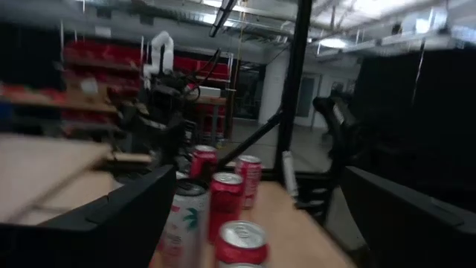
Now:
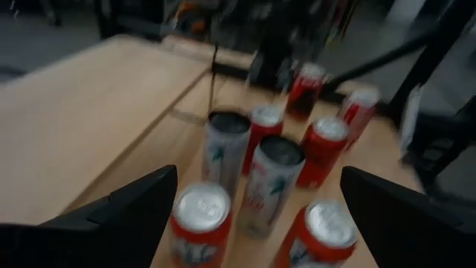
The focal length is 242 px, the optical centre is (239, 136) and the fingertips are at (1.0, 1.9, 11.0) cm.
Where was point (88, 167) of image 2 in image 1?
out of view
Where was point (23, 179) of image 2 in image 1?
out of view
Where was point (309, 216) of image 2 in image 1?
[224, 235]
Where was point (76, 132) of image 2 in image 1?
out of view
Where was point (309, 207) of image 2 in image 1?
[222, 228]
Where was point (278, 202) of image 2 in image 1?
[197, 243]
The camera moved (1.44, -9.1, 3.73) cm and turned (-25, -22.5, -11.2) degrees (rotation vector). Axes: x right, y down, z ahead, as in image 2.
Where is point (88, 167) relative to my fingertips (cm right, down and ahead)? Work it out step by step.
In image 1: out of view, so can't triangulate
Estimated depth: about 22.2 cm
Right of the camera: about -14.0 cm
Down from the camera: about 2.9 cm
From the fingertips = (right, down, depth) - fingertips = (-14.0, 2.9, 22.2) - (1.0, 1.9, 11.0) = (-15.0, 1.0, 11.2) cm
Would closing now pinch that exact spot? no
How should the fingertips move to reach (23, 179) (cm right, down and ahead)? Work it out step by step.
In image 1: out of view, so can't triangulate
Estimated depth: about 20.3 cm
Right of the camera: about -18.4 cm
Down from the camera: about 3.6 cm
From the fingertips = (right, down, depth) - fingertips = (-18.4, 3.6, 20.3) - (1.0, 1.9, 11.0) = (-19.4, 1.7, 9.3) cm
Would closing now pinch that exact spot? no
